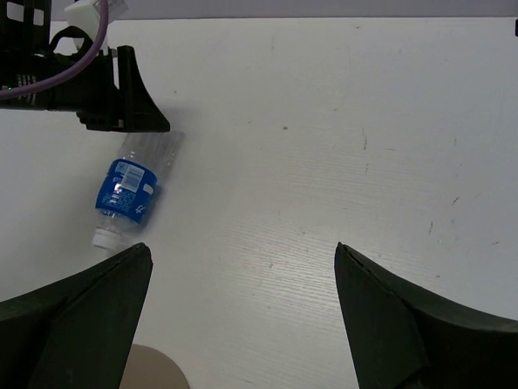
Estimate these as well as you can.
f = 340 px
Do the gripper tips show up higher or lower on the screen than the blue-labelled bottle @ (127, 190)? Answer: lower
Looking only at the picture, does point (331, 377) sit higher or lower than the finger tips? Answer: lower
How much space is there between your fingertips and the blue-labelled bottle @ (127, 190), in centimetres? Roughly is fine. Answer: approx. 32 cm
